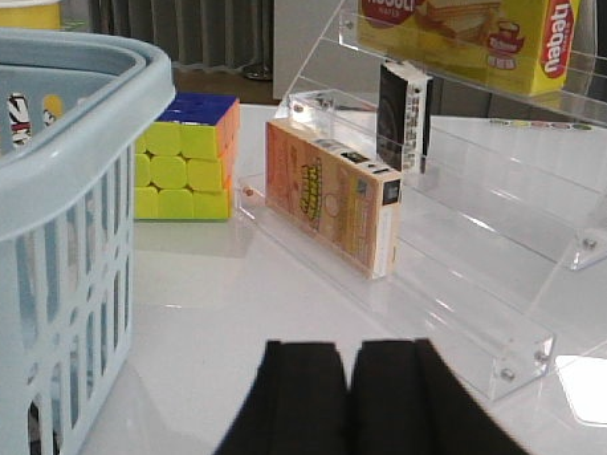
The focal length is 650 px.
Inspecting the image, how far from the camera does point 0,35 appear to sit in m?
0.362

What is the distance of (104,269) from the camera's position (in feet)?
1.058

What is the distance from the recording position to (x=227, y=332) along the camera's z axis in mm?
437

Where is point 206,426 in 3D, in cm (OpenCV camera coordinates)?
(-5.2, 10.7, 36.0)

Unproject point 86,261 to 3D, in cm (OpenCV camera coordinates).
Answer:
(-9.5, 1.5, 29.5)

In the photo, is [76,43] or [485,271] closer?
[76,43]

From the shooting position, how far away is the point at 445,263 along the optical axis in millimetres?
525

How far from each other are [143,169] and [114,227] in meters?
0.239

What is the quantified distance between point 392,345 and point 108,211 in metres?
0.224

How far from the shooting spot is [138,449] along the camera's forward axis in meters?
0.345

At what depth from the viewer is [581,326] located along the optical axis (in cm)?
45.4

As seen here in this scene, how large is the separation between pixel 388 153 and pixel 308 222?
93mm

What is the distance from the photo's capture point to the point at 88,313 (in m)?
0.307

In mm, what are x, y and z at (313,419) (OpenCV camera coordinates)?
(1, 26, 91)

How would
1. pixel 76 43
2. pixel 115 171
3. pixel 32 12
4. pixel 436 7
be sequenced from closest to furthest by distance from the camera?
pixel 115 171 → pixel 76 43 → pixel 436 7 → pixel 32 12

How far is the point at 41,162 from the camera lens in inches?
7.94

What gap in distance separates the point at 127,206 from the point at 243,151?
401 millimetres

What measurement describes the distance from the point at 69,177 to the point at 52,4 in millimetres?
381

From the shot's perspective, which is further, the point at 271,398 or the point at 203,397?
the point at 203,397

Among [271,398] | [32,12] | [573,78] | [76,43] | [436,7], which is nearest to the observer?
[271,398]

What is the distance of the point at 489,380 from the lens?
0.400 metres

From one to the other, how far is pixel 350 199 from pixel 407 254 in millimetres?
84

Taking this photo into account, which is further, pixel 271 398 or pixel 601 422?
pixel 601 422
